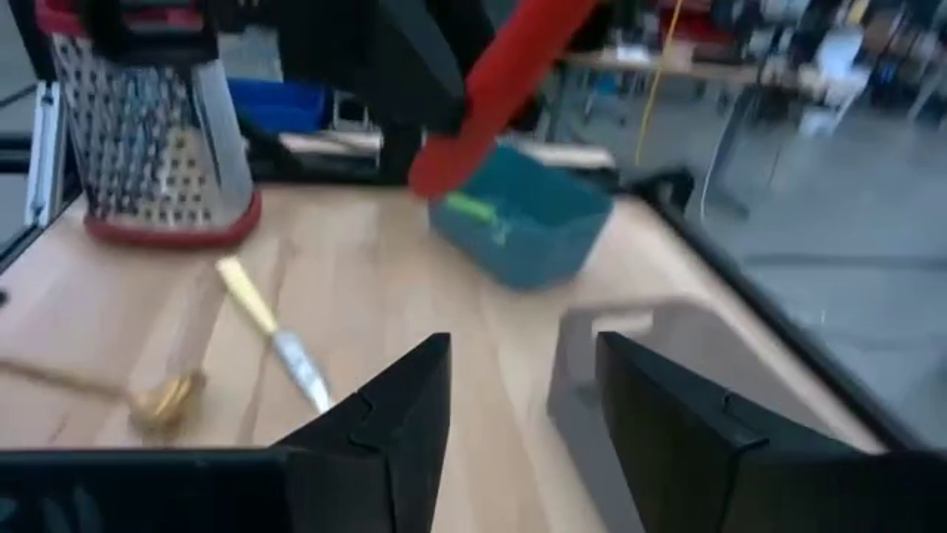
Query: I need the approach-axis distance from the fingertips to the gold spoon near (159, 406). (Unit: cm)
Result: around 16.9 cm
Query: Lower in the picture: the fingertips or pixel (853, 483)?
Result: pixel (853, 483)
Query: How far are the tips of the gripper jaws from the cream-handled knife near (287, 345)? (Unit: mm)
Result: around 326 mm
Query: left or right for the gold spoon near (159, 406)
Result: left
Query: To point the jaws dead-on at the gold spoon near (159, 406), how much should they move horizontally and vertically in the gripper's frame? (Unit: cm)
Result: 22.3 cm left, 14.1 cm down
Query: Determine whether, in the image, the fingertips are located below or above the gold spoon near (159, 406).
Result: above
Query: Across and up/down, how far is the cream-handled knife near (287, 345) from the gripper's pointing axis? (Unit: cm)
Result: 16.4 cm left, 13.8 cm down
